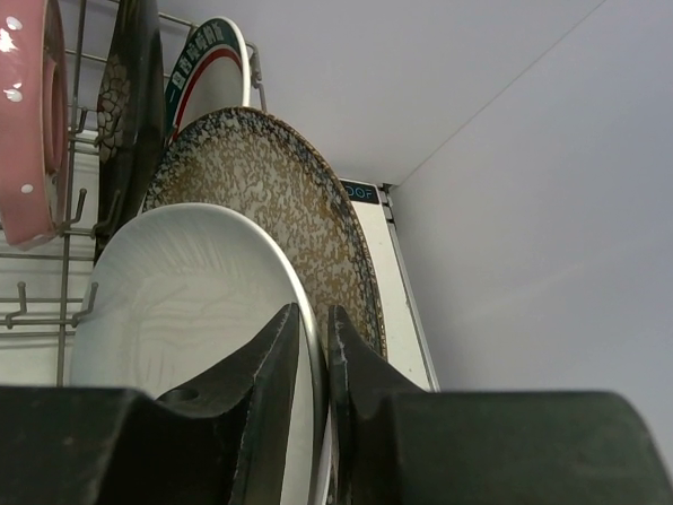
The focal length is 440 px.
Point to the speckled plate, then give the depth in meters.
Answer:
[274, 192], 0.262 meters

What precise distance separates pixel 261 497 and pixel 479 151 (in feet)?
1.922

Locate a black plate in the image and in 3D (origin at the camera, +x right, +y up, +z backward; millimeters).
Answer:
(133, 101), at (-147, 109, -320)

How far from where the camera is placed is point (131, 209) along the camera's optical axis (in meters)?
0.339

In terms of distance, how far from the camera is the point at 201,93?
0.421 metres

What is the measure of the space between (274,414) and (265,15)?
16.51 inches

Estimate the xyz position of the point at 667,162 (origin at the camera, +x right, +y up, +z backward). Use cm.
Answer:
(30.9, 8.4, -41.5)

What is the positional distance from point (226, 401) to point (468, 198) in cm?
57.9

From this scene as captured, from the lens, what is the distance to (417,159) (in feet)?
2.207

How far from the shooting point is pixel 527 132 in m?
0.535

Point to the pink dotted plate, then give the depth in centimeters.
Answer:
[19, 112], 24.3 centimeters

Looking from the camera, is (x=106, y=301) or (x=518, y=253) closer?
(x=106, y=301)

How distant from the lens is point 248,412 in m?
0.060

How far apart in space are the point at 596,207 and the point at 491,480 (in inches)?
20.08

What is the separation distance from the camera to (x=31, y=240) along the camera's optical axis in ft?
0.966

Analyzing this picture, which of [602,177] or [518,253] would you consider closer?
[602,177]

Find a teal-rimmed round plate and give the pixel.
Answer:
[211, 75]

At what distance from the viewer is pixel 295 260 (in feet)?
0.822

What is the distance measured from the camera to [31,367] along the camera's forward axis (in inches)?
14.17

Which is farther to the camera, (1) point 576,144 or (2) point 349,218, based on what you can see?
(1) point 576,144

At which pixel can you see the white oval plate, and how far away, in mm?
[185,318], 257 mm

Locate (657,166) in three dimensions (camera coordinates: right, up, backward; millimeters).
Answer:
(305, 81, -421)
